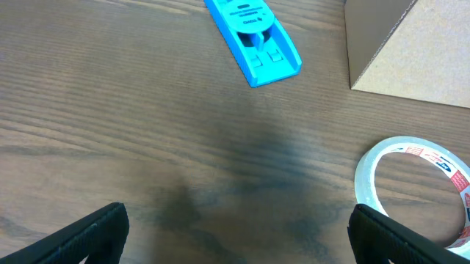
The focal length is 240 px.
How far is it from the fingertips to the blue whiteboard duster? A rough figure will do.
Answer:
7 in, roughly.
